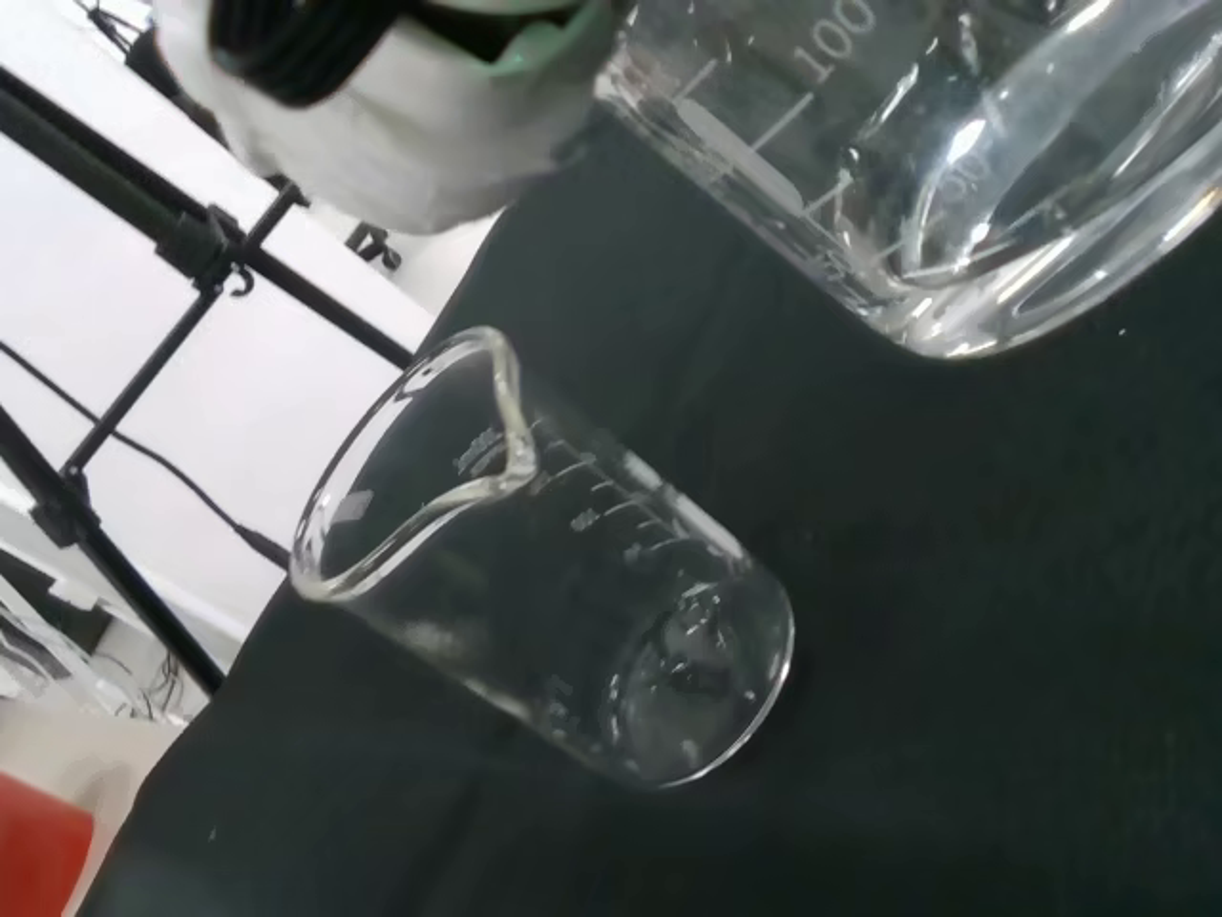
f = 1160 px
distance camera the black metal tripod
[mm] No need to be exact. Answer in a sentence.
The distance between the camera and the black metal tripod comes out to 782 mm.

